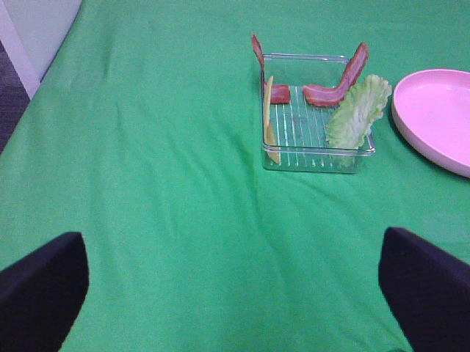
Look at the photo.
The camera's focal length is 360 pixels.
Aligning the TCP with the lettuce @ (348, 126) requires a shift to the right.
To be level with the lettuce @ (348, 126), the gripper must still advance 353 millimeters.
